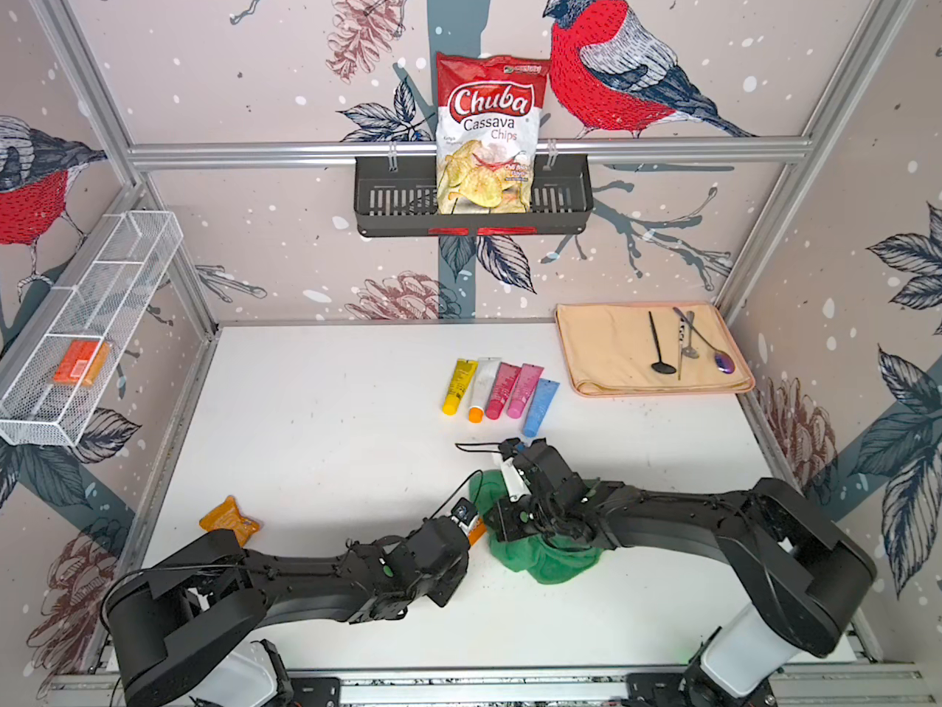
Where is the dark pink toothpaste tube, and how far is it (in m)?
(507, 374), 1.124 m
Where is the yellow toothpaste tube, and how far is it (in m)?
(464, 372), 1.127 m
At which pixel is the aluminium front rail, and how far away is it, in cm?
(821, 702), 76.0 cm
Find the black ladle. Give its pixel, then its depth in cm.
(661, 367), 113.5 cm
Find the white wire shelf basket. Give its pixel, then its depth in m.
(130, 257), 0.914 m
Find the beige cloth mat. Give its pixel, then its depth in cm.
(611, 348), 119.6 cm
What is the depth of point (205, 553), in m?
0.473
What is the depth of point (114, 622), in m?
0.458
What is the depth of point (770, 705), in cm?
74.2
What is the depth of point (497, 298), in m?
1.243
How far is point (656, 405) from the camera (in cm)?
109.0
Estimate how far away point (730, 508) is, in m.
0.514
